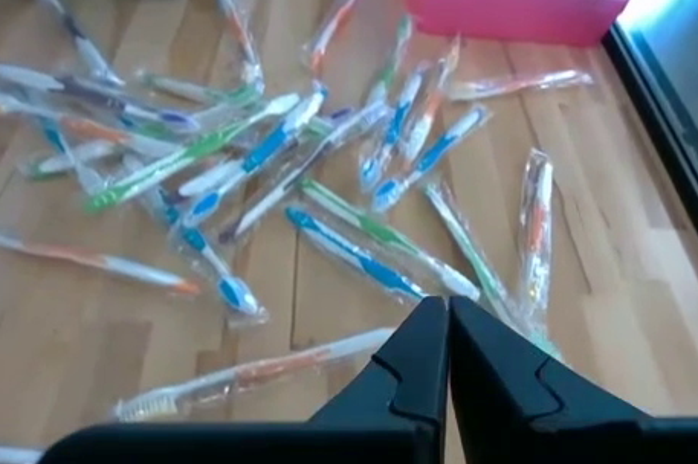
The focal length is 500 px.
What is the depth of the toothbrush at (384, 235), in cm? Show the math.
True span: about 16.5 cm
Edges: (301, 182), (479, 296)
Span in pixels = sqrt((479 - 301)^2 + (296 - 182)^2) = 211 px
Distance = focal length * true span / span in pixels = 500 * 16.5 / 211 = 39.1 cm
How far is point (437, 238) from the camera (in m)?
0.394
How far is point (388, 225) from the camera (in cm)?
39.1
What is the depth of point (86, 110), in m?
0.397
